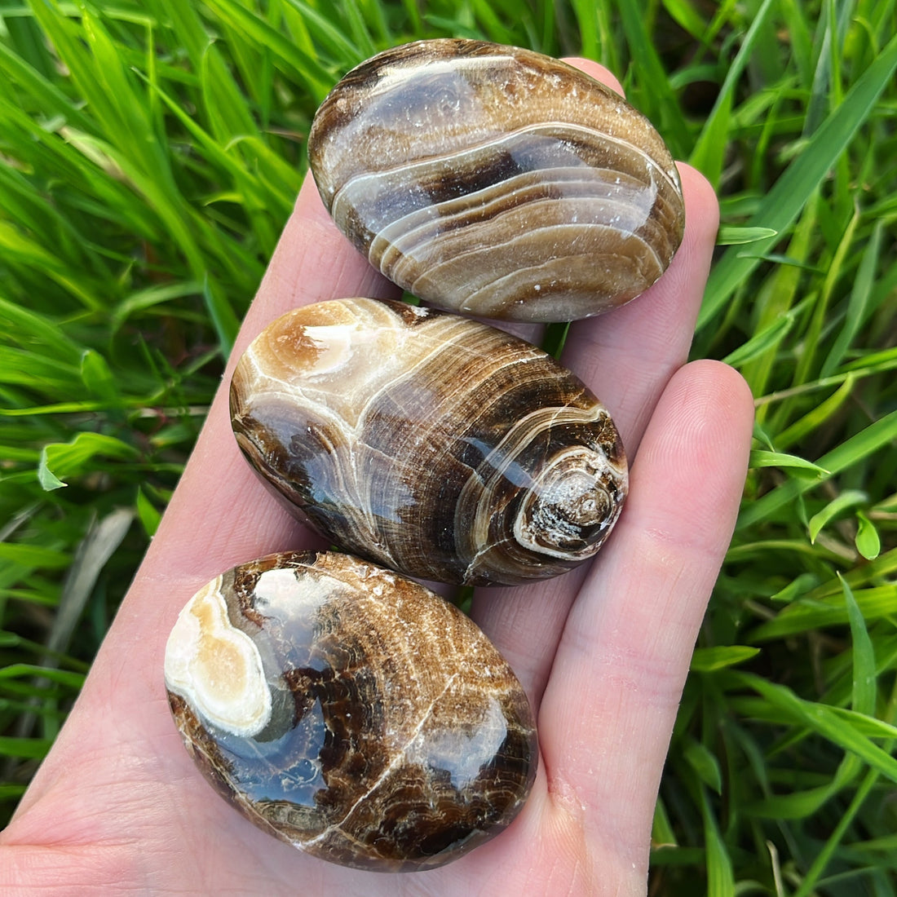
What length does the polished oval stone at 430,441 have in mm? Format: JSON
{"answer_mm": 59}
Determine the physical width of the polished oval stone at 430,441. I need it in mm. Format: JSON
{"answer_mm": 37}
